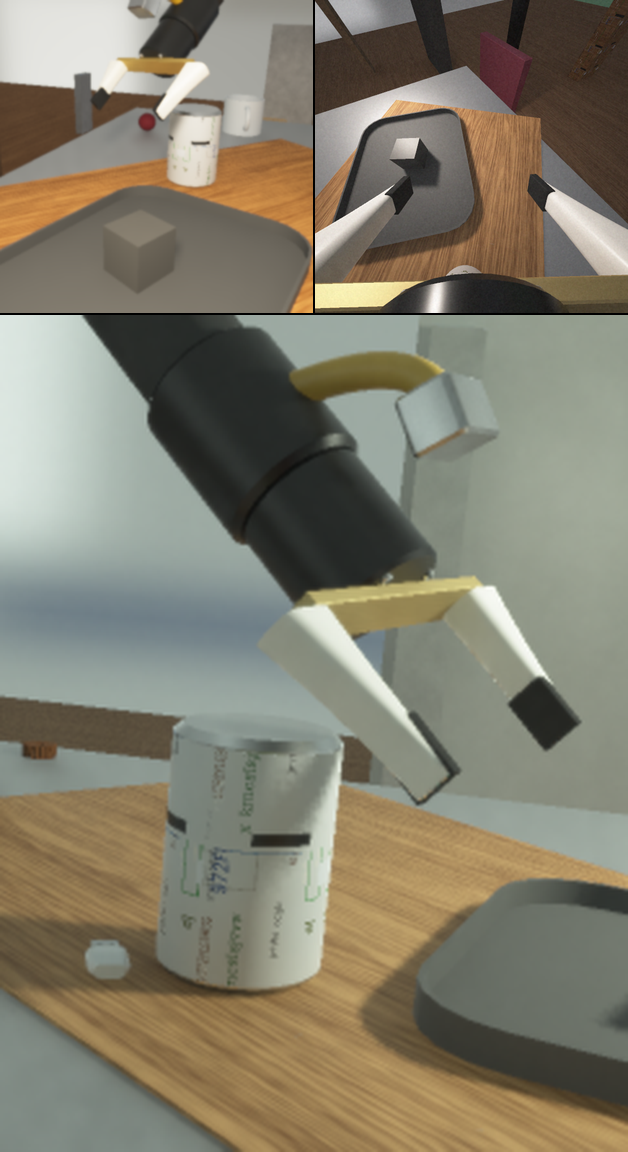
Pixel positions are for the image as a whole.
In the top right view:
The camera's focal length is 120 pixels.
Operator: Report the depth value at the cube located at (409, 153). In inches, please. A rough figure will do. Leave out the unit.
Robot: 8
Operator: Is the camera closer to point (599, 86) than to point (568, 250)? (yes/no)
Robot: No
Operator: Along the viewing direction, how far away is the tray located at (430, 184) (inches)? A rough figure will do. Leave out the unit.
Robot: 9
Operator: what depth is point (348, 195) at
In inches, please. A rough figure will do. Leave out the unit.
Robot: 9
Operator: how much further back is point (423, 17) compared to point (561, 237)
In inches, please. A rough figure will do. Leave out the unit.
Robot: 41
Operator: Is the camera closer to point (389, 75) than to point (384, 248)? (yes/no)
Robot: No
Operator: Report the point-to-point distance between the cube located at (409, 153) and the tray located at (430, 184). In inches, please. A rough figure will do. Leave out the unit.
Robot: 3
Operator: Let me check the distance from point (389, 75) to point (568, 250). In inches, please. A rough figure will do. Leave out the unit.
Robot: 95
